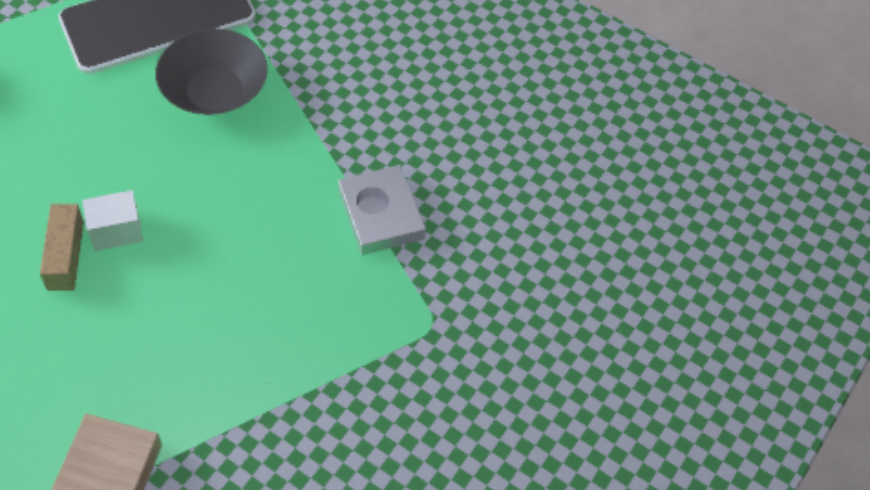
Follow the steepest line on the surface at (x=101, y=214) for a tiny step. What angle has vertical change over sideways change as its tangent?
~0°
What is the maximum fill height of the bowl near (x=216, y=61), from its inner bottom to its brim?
~2 cm
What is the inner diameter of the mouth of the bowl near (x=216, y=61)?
~9 cm
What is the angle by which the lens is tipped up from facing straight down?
~32°
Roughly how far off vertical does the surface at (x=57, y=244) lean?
~90°
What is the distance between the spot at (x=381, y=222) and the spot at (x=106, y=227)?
~21 cm
